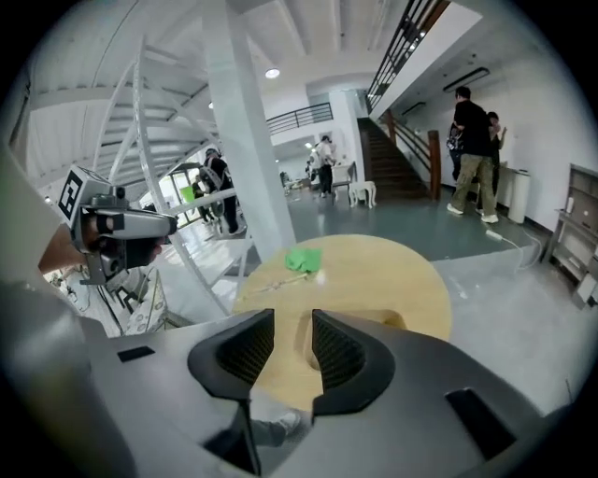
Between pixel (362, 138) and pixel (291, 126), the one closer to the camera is pixel (362, 138).
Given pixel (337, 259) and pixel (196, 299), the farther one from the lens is pixel (196, 299).
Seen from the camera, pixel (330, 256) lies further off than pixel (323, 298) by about 15.8 cm.
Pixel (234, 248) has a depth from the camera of 101.0 cm.
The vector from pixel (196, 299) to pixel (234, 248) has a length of 77.2 cm.
